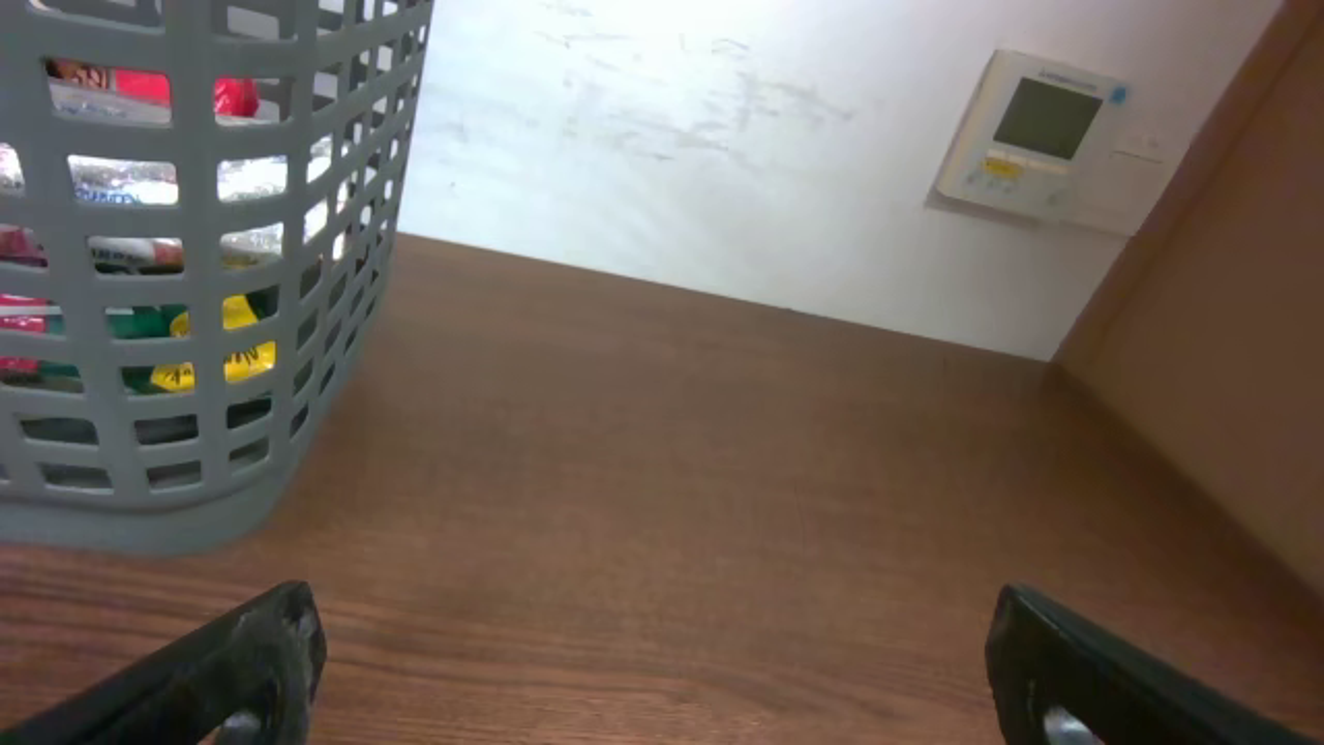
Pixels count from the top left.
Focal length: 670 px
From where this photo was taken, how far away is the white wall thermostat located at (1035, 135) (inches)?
22.9
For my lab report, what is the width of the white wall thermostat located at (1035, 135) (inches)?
5.1
